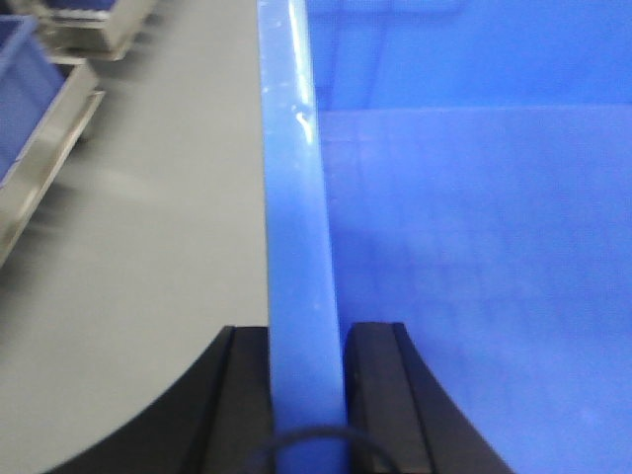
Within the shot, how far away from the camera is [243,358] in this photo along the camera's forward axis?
9.7cm

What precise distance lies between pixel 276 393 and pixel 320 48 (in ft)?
0.838

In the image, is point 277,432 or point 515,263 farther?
point 515,263

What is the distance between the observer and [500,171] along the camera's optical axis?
31.2 centimetres

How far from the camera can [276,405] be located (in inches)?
3.49

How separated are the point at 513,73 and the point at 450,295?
15.5 centimetres

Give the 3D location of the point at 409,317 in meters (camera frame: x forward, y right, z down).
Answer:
(0.270, 0.058, 0.057)

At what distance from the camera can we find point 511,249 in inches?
11.32

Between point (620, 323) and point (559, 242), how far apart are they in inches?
2.16

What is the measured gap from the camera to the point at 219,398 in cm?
8.6

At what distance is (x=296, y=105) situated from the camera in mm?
115

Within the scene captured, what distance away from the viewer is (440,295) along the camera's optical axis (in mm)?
280

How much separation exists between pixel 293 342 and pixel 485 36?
0.909 ft

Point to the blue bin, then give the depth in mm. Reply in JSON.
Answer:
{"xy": [297, 197], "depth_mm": 98}

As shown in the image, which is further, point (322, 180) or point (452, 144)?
point (452, 144)

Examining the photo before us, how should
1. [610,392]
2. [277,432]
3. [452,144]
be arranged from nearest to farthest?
[277,432] → [610,392] → [452,144]

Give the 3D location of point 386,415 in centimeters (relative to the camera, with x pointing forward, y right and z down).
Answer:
(8.1, 1.3, 3.3)

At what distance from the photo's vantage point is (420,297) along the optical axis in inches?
10.92
